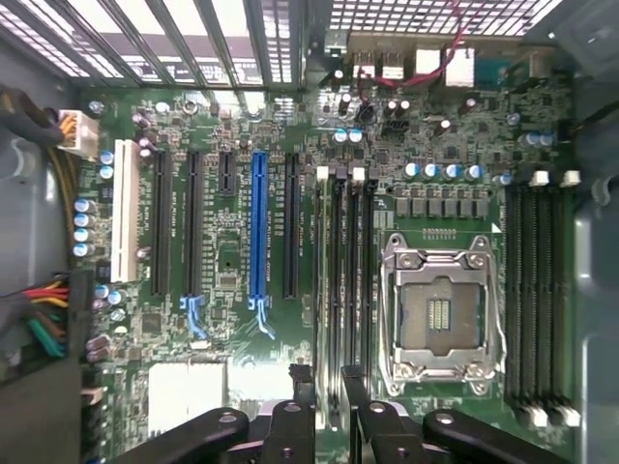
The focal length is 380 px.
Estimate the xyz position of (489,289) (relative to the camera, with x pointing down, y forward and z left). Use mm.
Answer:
(35, 247, -118)

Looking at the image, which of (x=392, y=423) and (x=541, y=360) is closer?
(x=392, y=423)

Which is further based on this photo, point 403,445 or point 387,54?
point 387,54

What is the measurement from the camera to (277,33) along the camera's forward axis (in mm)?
182

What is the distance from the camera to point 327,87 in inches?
9.84

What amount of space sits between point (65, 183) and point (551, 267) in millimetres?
316

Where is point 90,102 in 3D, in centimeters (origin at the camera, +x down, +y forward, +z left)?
(-8.6, 24.3, 14.1)

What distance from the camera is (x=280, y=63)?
21.2 cm

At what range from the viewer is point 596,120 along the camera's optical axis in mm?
233

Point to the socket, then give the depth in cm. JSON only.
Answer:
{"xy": [441, 314], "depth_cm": 24.6}

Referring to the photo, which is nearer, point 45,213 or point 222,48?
point 222,48

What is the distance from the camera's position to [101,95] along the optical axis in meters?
0.24

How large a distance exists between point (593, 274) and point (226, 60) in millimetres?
260

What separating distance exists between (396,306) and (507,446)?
15.2cm

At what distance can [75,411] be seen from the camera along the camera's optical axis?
0.21 meters

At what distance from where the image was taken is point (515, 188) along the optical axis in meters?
0.25

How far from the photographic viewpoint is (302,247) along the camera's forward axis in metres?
0.25

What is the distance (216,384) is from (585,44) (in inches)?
11.01
